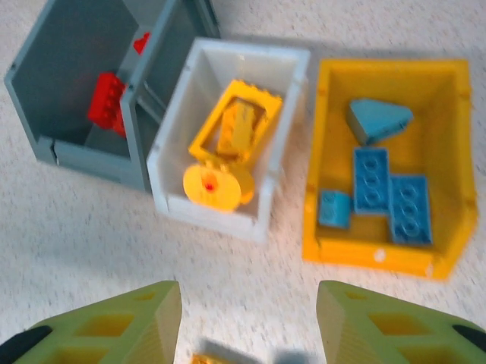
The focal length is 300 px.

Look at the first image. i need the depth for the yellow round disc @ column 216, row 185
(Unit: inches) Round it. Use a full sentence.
The estimated depth of the yellow round disc @ column 216, row 185 from the camera is 11 inches.
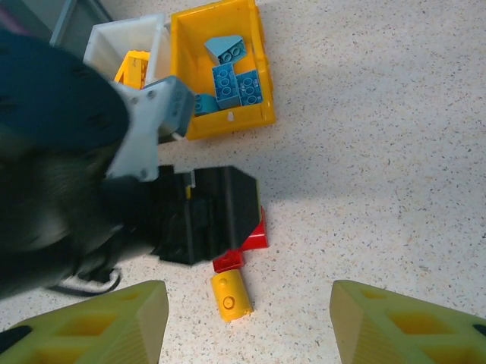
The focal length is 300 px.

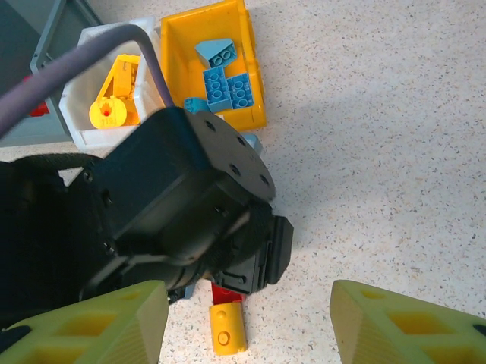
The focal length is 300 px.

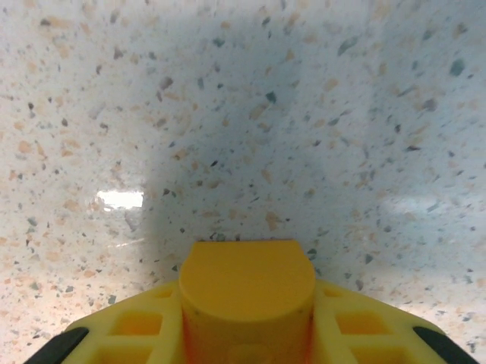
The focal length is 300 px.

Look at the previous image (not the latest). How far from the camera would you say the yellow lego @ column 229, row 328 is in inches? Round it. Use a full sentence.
The distance between the camera and the yellow lego @ column 229, row 328 comes out to 12 inches.
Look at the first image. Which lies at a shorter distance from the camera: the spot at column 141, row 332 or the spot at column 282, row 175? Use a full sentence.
Between the spot at column 141, row 332 and the spot at column 282, row 175, the lens is nearest to the spot at column 141, row 332.
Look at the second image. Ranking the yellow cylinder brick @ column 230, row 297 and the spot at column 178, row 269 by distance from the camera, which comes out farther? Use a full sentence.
Ranking the yellow cylinder brick @ column 230, row 297 and the spot at column 178, row 269 by depth, the farther comes out as the spot at column 178, row 269.
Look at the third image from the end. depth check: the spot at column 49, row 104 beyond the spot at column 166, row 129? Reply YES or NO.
NO
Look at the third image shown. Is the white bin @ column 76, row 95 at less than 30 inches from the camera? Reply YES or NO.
YES
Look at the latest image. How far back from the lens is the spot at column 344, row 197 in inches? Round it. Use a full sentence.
The spot at column 344, row 197 has a depth from the camera of 3 inches.
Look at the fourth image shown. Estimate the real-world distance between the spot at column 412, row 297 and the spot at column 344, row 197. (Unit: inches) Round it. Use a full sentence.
The 3D distance between the spot at column 412, row 297 and the spot at column 344, row 197 comes to 2 inches.
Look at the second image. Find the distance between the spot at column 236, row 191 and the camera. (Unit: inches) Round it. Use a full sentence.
The depth at the spot at column 236, row 191 is 8 inches.
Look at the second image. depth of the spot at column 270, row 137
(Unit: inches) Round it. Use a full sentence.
The camera sees the spot at column 270, row 137 at a depth of 16 inches.
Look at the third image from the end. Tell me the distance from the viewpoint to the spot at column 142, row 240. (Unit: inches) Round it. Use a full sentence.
The depth at the spot at column 142, row 240 is 7 inches.
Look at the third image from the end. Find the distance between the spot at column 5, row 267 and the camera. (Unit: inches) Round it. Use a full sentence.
The spot at column 5, row 267 is at a depth of 5 inches.
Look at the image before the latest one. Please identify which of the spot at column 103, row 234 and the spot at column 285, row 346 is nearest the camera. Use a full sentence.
Looking at the spot at column 103, row 234 and the spot at column 285, row 346, what sits nearer the lens is the spot at column 103, row 234.
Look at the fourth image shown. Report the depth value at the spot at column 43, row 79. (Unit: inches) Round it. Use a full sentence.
The camera is separated from the spot at column 43, row 79 by 3 inches.
